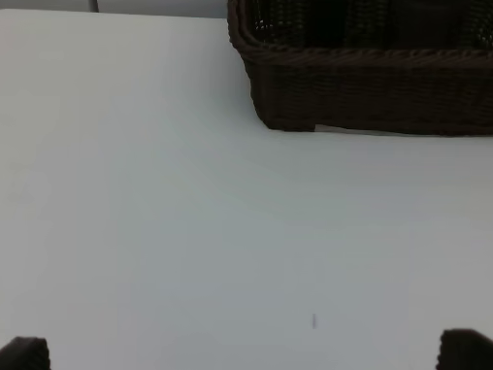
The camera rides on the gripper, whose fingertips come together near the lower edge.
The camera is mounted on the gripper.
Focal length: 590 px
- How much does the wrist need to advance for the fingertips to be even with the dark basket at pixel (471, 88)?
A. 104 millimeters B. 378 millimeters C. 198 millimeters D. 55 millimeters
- B
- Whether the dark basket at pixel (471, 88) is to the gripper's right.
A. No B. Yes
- B
